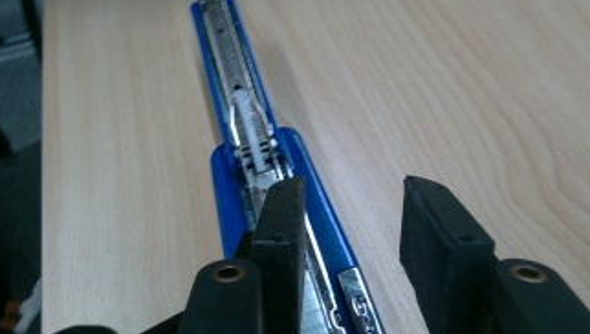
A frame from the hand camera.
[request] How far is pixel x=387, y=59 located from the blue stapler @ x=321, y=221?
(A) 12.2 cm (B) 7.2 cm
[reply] A
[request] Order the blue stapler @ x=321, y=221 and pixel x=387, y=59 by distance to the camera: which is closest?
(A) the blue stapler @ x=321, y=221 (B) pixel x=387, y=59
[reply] A
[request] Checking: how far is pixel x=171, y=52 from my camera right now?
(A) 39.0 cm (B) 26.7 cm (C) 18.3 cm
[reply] B
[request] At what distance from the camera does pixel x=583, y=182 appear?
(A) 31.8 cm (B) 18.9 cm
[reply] B
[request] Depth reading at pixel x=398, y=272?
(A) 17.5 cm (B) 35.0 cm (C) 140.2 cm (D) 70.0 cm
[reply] A
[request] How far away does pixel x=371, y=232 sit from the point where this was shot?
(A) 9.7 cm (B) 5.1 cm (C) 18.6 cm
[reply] C
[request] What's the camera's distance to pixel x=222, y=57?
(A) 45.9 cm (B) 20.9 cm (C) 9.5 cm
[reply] B
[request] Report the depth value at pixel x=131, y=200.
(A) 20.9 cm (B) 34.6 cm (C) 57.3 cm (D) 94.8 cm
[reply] A
